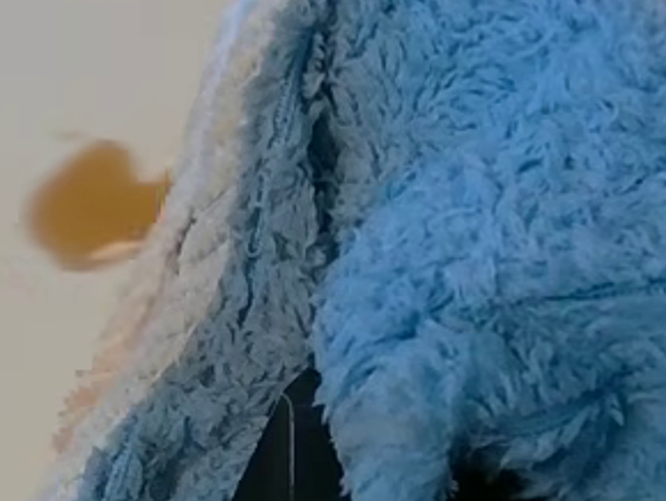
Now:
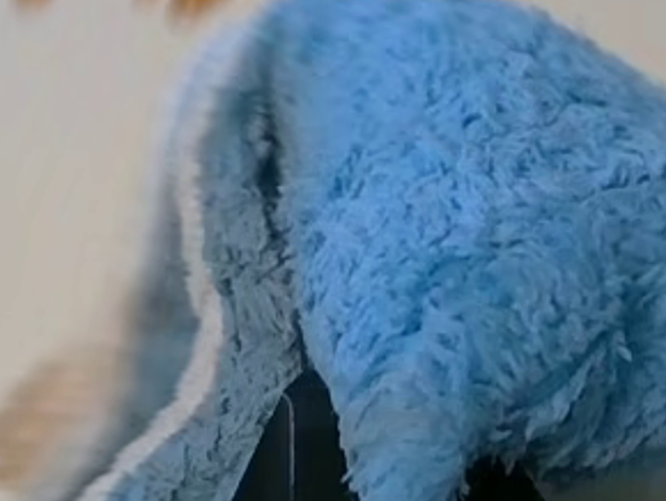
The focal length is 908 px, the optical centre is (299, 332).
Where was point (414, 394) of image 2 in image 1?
moved
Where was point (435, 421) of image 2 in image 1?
moved
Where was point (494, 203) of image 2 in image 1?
moved
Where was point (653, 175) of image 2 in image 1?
moved
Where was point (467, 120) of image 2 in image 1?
moved
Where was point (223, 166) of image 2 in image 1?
moved
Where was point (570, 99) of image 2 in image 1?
moved
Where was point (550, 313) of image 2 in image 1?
moved
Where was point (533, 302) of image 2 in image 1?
moved
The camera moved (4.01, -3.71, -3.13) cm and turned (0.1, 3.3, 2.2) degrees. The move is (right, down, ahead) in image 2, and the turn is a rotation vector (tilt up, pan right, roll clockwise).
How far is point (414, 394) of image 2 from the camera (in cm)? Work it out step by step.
In image 1: it moved, so can't triangulate
Depth by eye: about 9.0 cm
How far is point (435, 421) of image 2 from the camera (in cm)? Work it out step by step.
In image 1: it moved, so can't triangulate
Depth by eye: about 8.8 cm
